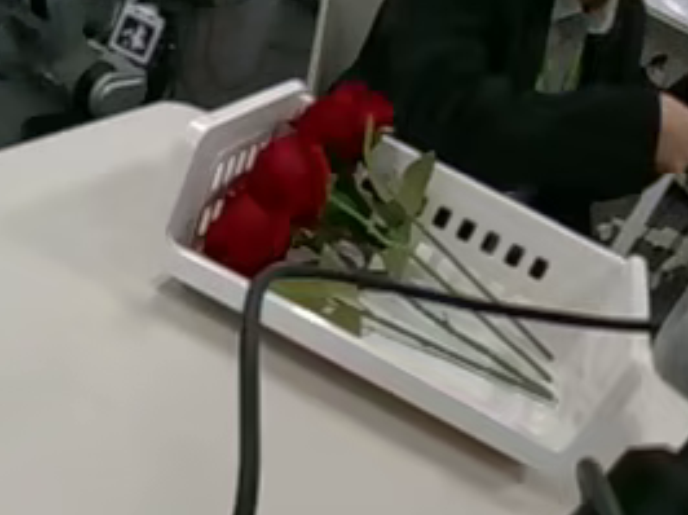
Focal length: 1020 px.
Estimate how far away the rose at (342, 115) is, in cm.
88.2
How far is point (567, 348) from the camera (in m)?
0.919
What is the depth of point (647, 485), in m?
0.267
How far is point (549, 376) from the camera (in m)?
0.883
